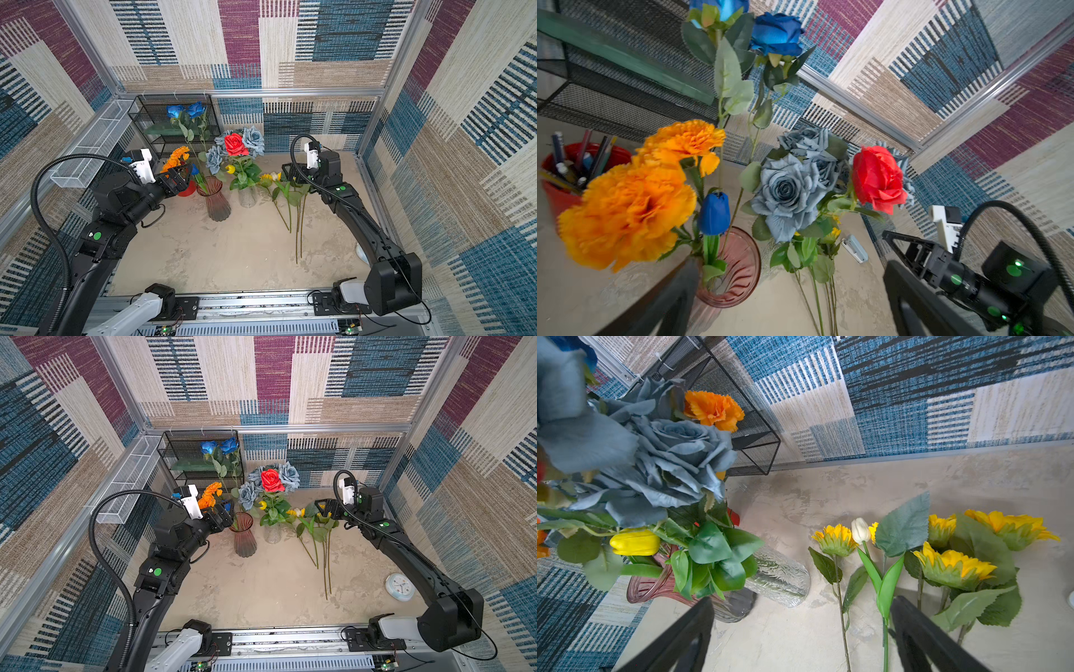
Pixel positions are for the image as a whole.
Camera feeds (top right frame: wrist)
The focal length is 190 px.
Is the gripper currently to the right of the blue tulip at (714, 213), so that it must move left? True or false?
True.
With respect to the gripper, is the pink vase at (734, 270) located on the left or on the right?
Left.
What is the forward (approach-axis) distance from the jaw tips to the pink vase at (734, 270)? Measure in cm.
12.7 centimetres.
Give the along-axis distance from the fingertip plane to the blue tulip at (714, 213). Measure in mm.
83 millimetres.
